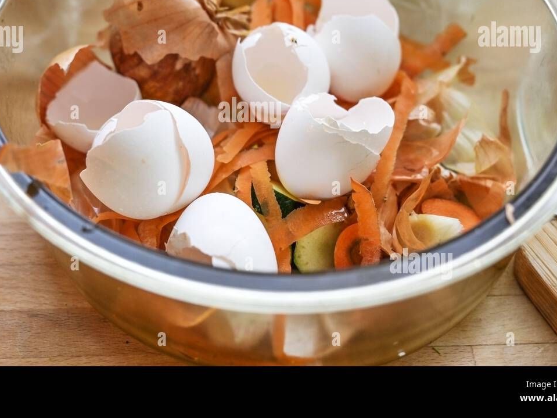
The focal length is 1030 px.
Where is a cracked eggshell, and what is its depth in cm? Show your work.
Position in the image: (149, 160)
Edges: (86, 184), (208, 138)
Span in the image = √((208 - 86)² + (184 - 138)²) = 130 px
Real span ≈ 4.6 cm
Depth = focal length × real span / span in the image = 1030 × 4.6 / 130 = 36.4 cm
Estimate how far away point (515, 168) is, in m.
0.421
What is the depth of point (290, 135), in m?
0.375
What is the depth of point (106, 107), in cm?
42.0
